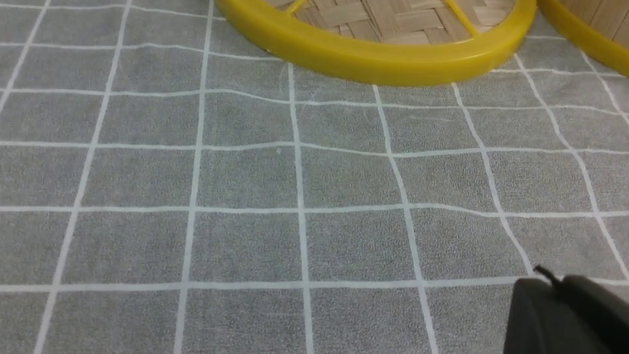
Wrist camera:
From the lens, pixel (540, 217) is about 28 centimetres away.
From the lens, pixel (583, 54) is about 39 centimetres away.
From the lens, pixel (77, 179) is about 27 centimetres away.
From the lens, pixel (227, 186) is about 27 centimetres away.
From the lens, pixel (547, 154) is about 31 centimetres away.
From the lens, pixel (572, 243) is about 27 centimetres away.
